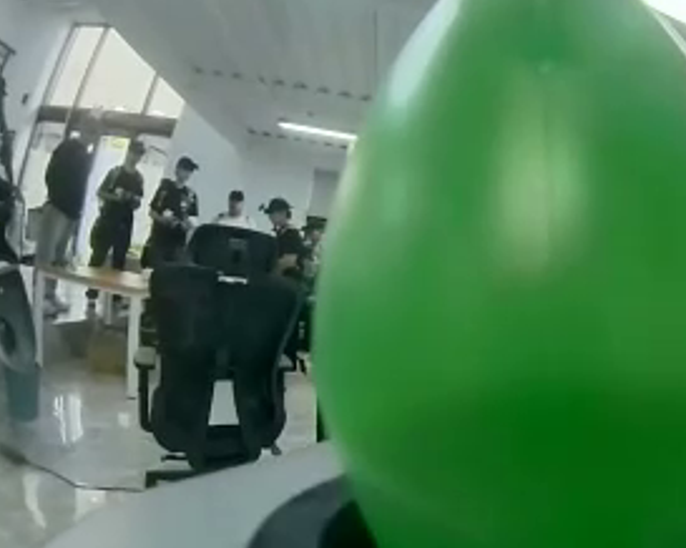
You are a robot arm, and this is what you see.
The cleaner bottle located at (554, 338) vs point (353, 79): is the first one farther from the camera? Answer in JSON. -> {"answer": false}
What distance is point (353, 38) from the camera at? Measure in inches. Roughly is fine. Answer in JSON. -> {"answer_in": 115}
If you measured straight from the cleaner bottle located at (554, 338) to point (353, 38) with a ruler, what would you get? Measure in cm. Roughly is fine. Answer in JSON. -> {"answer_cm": 345}
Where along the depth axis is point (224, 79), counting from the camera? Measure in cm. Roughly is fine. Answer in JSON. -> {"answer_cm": 427}
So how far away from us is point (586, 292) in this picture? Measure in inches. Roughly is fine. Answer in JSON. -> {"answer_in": 2}
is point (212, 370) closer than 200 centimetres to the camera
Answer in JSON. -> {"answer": true}
